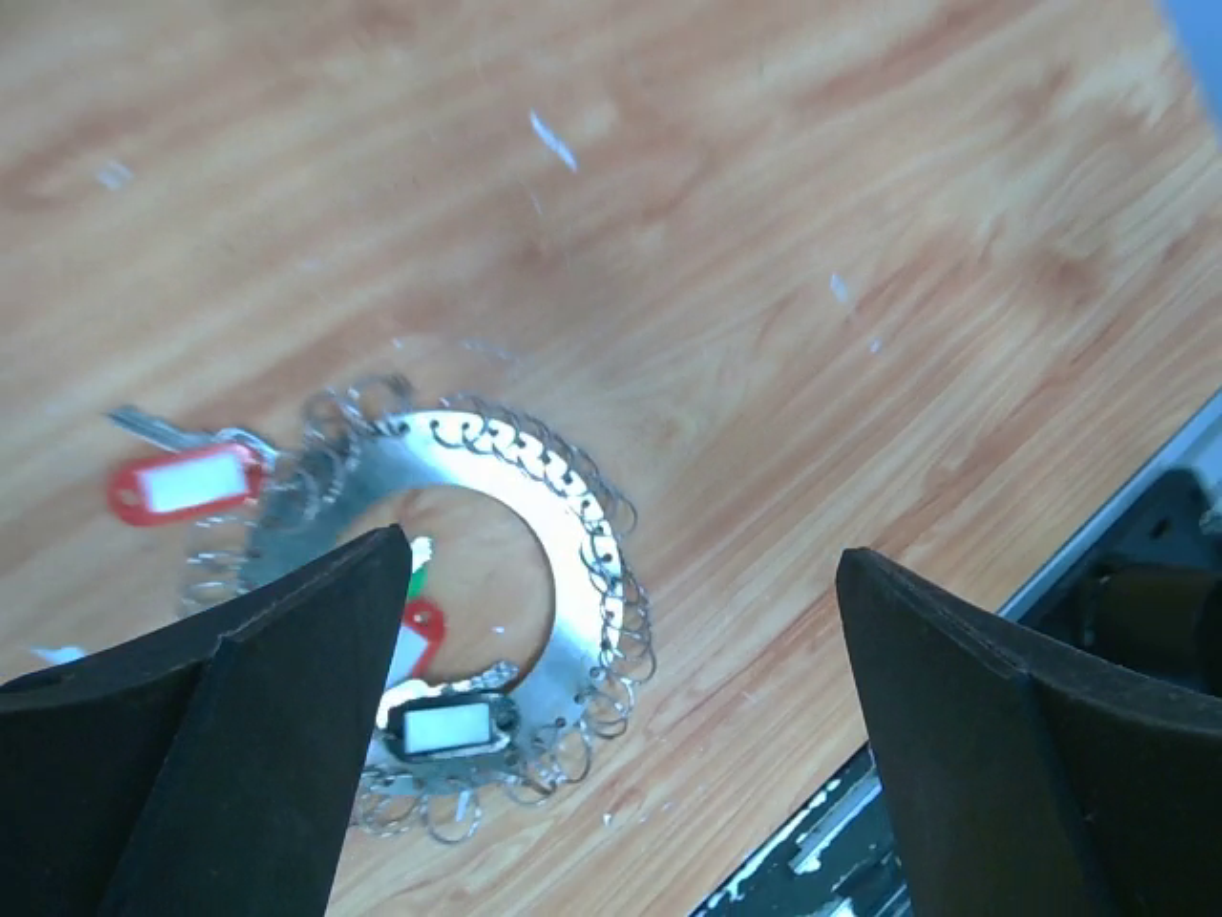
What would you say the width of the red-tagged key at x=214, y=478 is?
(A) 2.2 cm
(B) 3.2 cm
(A) 2.2 cm
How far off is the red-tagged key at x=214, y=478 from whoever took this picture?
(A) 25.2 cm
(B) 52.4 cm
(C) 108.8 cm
(A) 25.2 cm
